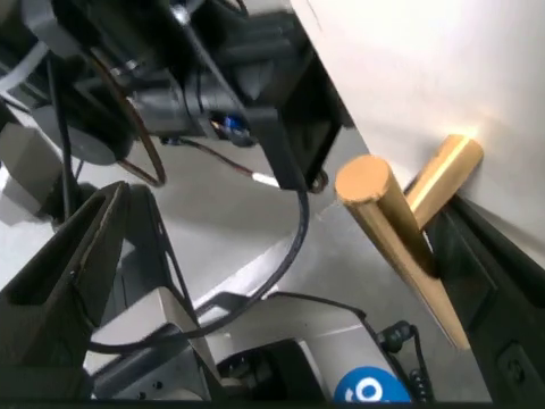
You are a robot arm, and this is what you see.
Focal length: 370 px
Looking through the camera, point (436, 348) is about 27 inches away.
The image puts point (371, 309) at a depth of 30 inches.
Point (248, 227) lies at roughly 35 inches from the camera.
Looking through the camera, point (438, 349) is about 27 inches away.
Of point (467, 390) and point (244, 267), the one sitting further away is point (244, 267).
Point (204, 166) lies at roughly 29 inches from the camera.
